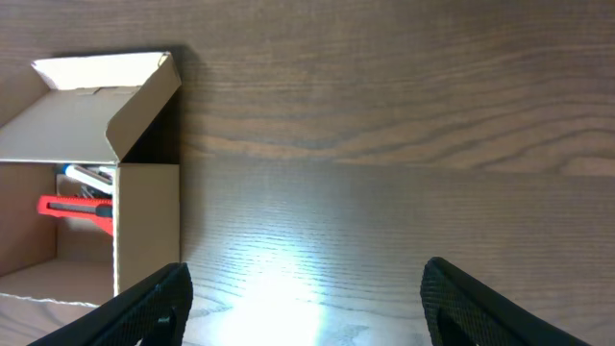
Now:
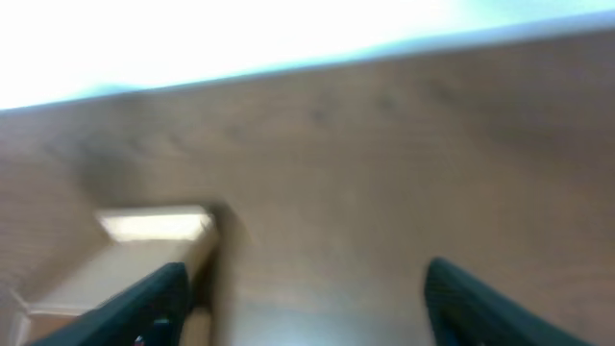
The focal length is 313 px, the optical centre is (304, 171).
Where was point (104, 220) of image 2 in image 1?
[34, 63]
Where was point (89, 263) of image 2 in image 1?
[27, 113]
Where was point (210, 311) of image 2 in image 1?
[178, 164]
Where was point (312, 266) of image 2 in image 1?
[288, 114]
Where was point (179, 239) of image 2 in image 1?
[133, 86]
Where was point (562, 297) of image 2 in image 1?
[549, 143]
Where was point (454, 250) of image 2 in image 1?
[446, 95]
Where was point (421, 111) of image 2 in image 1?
out of view
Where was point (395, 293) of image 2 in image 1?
[377, 141]
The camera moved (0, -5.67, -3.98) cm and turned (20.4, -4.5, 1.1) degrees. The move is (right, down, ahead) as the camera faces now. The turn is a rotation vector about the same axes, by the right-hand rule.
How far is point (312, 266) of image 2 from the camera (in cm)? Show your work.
In image 1: (288, 114)
Lens distortion: small
With the camera's turn undone = (288, 114) rotated by (-20.4, 4.5, -1.1) degrees = (313, 227)
Parallax in y = 227 - 266 = -39 px
Pixels from centre = 227 - 171 = 56 px
Depth = (focal length · move down - pixels from centre · move ahead) / parallax = (313 · (-5.67) - 56 · (-3.98)) / (-39) = (-1774.71 - (-222.88)) / (-39) = -1551.83 / (-39) = 39.8 cm
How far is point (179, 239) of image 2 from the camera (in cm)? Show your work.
In image 1: (133, 86)
Lens distortion: small
With the camera's turn undone = (133, 86) rotated by (-20.4, 4.5, -1.1) degrees = (168, 203)
Parallax in y = 203 - 239 = -36 px
Pixels from centre = 203 - 171 = 32 px
Depth = (focal length · move down - pixels from centre · move ahead) / parallax = (313 · (-5.67) - 32 · (-3.98)) / (-36) = (-1774.71 - (-127.36)) / (-36) = -1647.35 / (-36) = 45.8 cm
